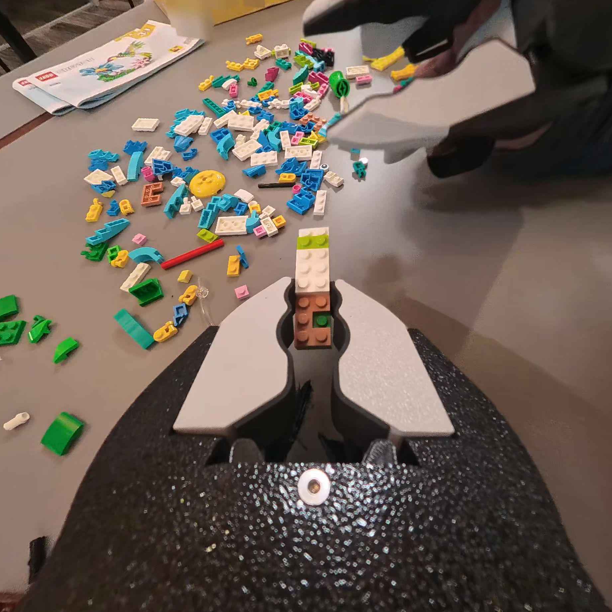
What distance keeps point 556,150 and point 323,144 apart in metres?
0.17

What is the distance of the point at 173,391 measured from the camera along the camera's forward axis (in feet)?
0.24

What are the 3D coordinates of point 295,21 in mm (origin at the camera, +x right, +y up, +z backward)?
(-14, 404, -374)

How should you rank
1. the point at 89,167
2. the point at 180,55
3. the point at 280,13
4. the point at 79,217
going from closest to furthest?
the point at 79,217, the point at 89,167, the point at 180,55, the point at 280,13

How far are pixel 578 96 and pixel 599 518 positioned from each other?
18.5cm

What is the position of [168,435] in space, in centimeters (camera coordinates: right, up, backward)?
(-3.2, -3.0, -6.3)

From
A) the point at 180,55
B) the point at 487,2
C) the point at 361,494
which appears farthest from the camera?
the point at 180,55

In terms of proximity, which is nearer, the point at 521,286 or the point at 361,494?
the point at 361,494

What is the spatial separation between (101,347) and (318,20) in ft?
0.71

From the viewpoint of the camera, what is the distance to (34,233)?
0.23m

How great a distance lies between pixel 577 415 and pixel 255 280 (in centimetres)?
19.3

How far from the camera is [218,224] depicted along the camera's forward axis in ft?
0.68

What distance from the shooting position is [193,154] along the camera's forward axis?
0.830ft

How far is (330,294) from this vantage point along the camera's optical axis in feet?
0.41

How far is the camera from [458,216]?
193 mm

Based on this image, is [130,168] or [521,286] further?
[130,168]

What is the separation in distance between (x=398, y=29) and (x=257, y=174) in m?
0.14

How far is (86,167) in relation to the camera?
265mm

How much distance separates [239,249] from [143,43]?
42.1 cm

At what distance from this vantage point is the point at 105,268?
0.674 feet

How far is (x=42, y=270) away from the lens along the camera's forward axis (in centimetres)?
21.1

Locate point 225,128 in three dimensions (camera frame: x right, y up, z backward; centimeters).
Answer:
(-8.2, 18.3, -27.5)

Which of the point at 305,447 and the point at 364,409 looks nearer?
the point at 364,409
